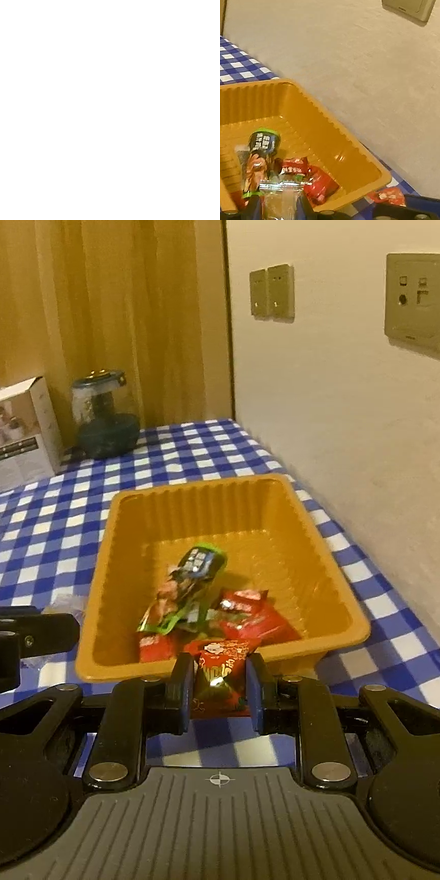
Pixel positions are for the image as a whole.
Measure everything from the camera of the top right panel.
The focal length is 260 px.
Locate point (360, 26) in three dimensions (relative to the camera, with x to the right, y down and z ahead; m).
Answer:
(0.058, -0.146, 0.437)

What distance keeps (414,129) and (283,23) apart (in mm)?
371

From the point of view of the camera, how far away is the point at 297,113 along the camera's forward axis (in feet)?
1.484

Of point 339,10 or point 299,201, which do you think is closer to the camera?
point 299,201

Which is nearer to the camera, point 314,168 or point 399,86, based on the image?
point 314,168

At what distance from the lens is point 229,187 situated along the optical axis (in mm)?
307

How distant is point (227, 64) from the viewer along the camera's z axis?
0.602 m

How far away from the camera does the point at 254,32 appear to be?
2.135 ft

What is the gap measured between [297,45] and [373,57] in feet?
0.630

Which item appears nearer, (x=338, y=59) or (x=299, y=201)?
(x=299, y=201)

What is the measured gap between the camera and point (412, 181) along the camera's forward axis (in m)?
0.422

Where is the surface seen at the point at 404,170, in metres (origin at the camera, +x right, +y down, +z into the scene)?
(0.134, 0.101, 0.431)

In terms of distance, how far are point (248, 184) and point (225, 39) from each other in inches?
23.46

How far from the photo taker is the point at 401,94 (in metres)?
0.413

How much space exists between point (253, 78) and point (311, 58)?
5.78 inches

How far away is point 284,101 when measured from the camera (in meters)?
0.471

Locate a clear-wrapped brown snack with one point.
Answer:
(282, 213)

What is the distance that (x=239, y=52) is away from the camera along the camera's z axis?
26.41 inches
